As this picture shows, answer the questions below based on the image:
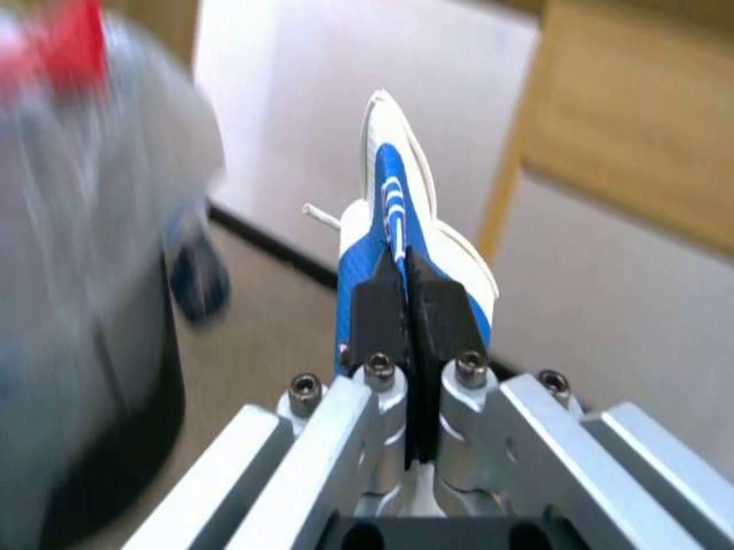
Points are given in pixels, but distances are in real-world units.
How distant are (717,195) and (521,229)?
597mm

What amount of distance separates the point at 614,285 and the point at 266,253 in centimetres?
84.7

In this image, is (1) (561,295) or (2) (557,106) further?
(1) (561,295)

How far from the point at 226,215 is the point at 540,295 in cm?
83.9

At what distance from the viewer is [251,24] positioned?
3.041 ft

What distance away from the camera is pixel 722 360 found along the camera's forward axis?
2.423ft

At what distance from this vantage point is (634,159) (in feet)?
0.842

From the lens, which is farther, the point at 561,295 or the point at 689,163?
the point at 561,295

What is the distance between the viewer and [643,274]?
0.763 metres

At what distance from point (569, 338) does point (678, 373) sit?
0.213 meters

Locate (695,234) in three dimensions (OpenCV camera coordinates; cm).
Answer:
(23.4, -2.1, 26.0)

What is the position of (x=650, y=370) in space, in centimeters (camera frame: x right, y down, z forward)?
(61.0, 15.6, 78.5)

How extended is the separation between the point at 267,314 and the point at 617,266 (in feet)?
2.491

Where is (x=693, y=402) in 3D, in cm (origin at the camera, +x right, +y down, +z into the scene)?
(68.7, 20.3, 76.6)

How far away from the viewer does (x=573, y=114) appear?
264 millimetres

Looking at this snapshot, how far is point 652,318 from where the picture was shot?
2.522ft

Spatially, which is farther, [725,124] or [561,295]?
[561,295]

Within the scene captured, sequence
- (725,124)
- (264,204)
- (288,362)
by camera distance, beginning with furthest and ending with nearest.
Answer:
(264,204) → (288,362) → (725,124)

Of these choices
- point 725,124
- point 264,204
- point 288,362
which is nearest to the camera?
point 725,124

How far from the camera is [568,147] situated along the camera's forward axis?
0.269 m

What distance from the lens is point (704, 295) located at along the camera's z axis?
73.1cm

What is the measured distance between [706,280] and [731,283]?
0.128 ft

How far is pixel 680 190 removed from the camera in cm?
25.1
